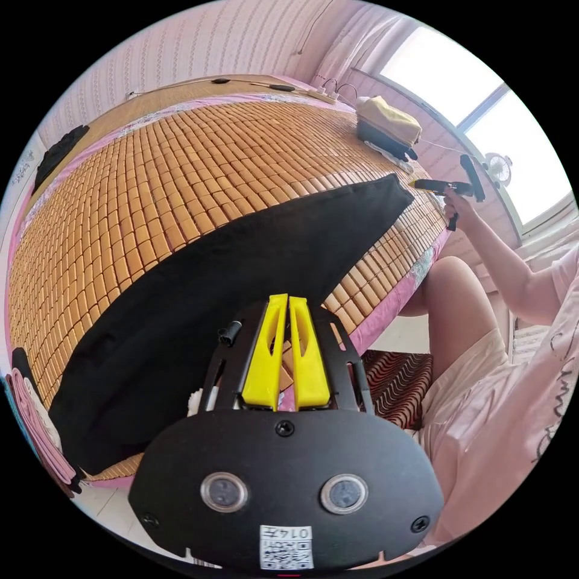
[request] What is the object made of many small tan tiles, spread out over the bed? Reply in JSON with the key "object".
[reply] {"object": "bamboo mat"}
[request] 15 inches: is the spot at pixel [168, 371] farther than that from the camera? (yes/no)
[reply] No.
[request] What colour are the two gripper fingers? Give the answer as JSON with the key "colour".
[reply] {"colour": "yellow"}
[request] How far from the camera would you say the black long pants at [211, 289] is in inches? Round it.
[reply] 8
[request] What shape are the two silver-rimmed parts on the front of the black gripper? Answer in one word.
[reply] Round
